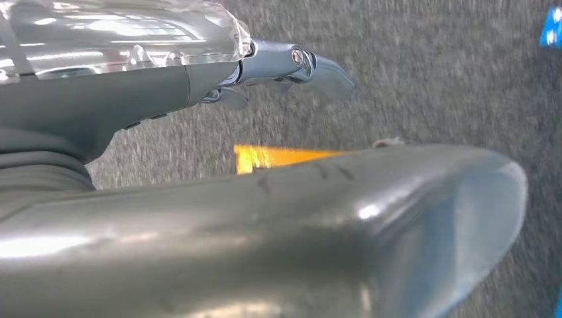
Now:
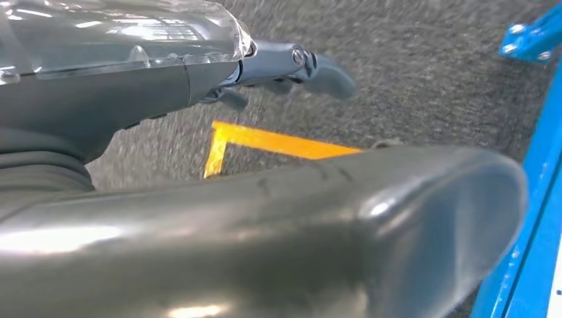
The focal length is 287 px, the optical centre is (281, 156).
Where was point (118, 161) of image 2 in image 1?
[113, 179]
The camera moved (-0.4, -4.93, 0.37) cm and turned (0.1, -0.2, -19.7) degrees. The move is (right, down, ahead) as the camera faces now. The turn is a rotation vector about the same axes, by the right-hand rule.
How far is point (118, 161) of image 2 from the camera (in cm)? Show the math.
Match in image 1: (113, 179)
Lens distortion: small
Without the rotation = (113, 179) rotated by (-0.1, 0.2, 19.7) degrees = (116, 122)
Shift in y = 122 - 161 = -39 px
Pixels from centre = 122 - 156 = -34 px
Depth = (focal length × move down - pixels from centre × move ahead) / shift = (287 × (-4.93) - (-34) × 0.37) / (-39) = (-1414.91 - (-12.58)) / (-39) = -1402.33 / (-39) = 36.0 cm
